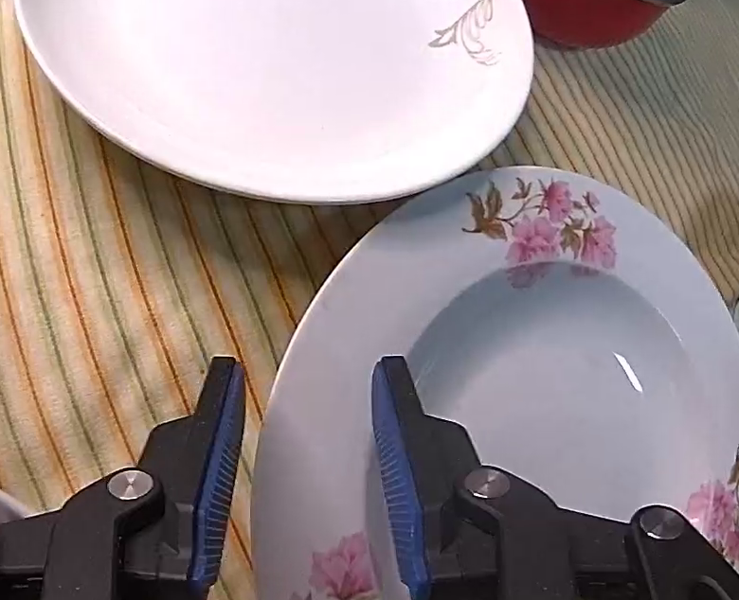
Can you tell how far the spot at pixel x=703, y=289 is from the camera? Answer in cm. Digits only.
19.7
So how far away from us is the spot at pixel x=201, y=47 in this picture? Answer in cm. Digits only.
17.2
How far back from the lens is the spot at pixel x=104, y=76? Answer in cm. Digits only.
14.7
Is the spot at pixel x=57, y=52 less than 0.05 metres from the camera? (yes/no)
no
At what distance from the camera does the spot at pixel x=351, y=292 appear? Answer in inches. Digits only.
5.7
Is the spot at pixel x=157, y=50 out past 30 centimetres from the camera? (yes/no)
no
